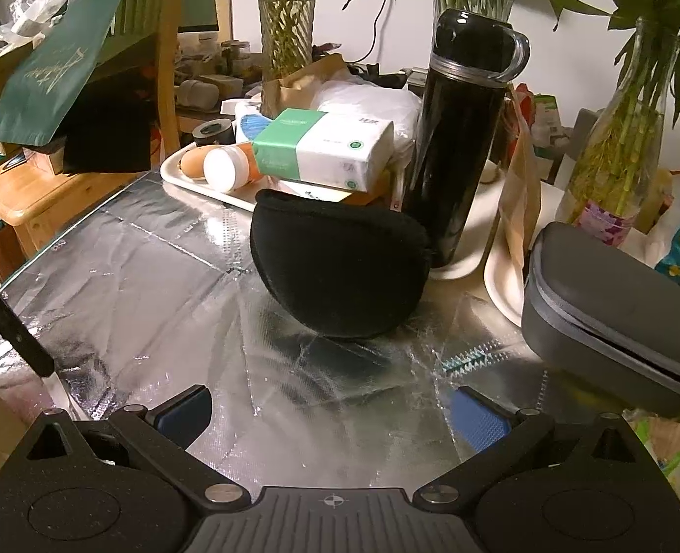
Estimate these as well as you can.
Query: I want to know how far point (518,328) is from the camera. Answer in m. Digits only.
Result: 0.32
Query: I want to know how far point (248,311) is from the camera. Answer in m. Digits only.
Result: 0.32
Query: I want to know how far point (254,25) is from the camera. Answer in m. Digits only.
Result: 0.99
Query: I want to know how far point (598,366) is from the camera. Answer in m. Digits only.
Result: 0.23
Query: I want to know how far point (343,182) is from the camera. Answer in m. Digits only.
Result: 0.37
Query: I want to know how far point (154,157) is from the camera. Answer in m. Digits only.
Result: 0.67
